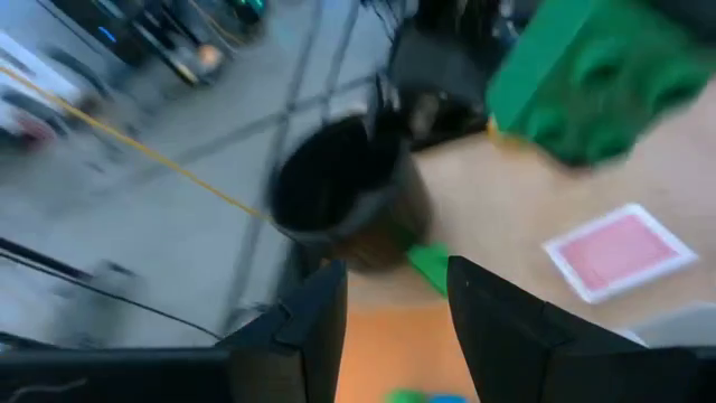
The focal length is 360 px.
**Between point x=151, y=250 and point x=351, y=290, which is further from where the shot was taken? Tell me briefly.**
Point x=151, y=250, by depth.

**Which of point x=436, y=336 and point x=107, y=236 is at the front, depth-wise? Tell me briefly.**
That would be point x=436, y=336.

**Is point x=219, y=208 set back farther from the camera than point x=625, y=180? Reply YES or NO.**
YES

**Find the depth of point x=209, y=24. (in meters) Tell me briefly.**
Around 4.0m.

